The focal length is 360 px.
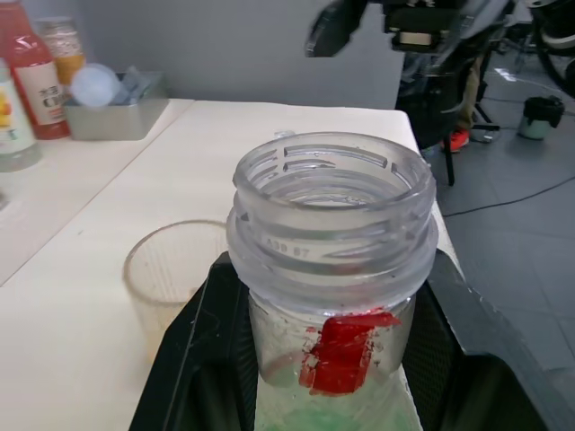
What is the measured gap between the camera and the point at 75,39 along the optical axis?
559mm

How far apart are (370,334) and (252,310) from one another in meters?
0.02

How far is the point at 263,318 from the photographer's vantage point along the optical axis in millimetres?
66

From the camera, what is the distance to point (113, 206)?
396mm

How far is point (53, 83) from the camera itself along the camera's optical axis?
1.657 ft

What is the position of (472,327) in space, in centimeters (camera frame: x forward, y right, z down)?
(5.7, 3.0, 1.8)

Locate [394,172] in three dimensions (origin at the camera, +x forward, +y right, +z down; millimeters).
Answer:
(72, 22, -9)

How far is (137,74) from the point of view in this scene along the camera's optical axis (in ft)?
2.08

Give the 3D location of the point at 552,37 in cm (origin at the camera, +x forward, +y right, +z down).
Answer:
(28.5, 21.5, -14.6)

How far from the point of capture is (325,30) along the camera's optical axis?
0.21 meters

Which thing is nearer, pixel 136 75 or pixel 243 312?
pixel 243 312

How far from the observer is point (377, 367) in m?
0.07

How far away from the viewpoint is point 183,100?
684 mm

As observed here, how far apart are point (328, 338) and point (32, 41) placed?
0.61 m

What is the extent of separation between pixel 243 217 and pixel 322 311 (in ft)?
0.07

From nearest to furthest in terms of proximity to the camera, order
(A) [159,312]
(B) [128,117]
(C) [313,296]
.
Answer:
(C) [313,296]
(A) [159,312]
(B) [128,117]

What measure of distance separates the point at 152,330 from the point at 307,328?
16.4 centimetres

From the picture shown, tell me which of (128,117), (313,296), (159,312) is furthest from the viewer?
(128,117)

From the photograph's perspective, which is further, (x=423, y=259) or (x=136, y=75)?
(x=136, y=75)

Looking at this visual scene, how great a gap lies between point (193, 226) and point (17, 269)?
209mm

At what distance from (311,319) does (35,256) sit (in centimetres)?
35.9

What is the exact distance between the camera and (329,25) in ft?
0.68
